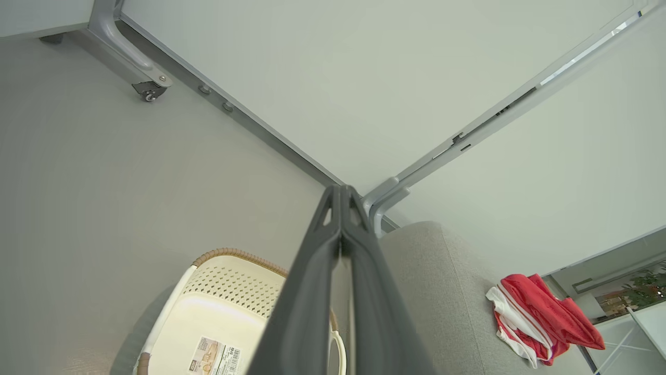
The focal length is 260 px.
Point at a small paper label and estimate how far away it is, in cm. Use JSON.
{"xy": [216, 358], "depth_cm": 44.5}
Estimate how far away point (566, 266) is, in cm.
118.1
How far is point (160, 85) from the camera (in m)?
0.626
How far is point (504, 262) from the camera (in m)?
1.195
